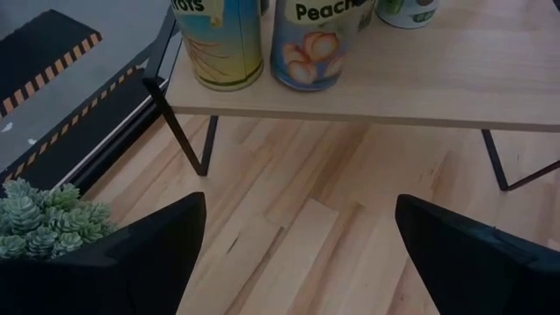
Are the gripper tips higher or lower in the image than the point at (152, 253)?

higher

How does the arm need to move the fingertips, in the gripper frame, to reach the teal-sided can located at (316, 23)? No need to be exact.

right 0.01 metres, up 0.08 metres, forward 0.12 metres

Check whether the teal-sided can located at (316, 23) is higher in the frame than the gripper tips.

yes

